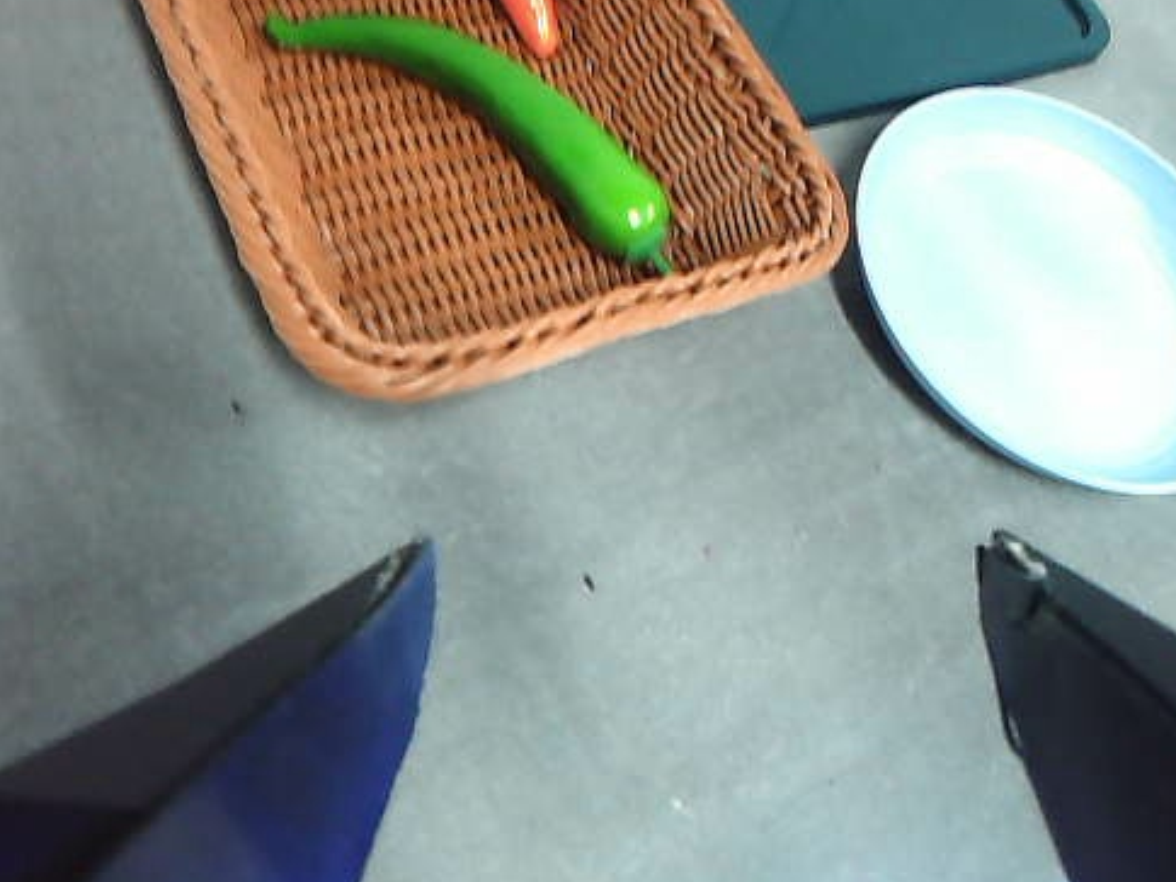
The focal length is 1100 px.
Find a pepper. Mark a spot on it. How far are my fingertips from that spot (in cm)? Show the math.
Where the fingertips would meet: at (720, 614), depth ≈ 12.3 cm
Pepper: at (488, 102), depth ≈ 39.3 cm
Forward = object depth − fingertip depth = 39.3 − 12.3 = 27.0 cm
Right of the fingertips ≈ -8.0 cm
Down from the fingertips ≈ -11.8 cm
Straight-line distance = √(forward² + right² + down²) = √(27.0² + (-8.0)² + (-11.8)²) = 30.5 cm
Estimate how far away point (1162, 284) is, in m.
0.508
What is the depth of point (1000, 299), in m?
0.470
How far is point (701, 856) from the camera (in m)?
0.323
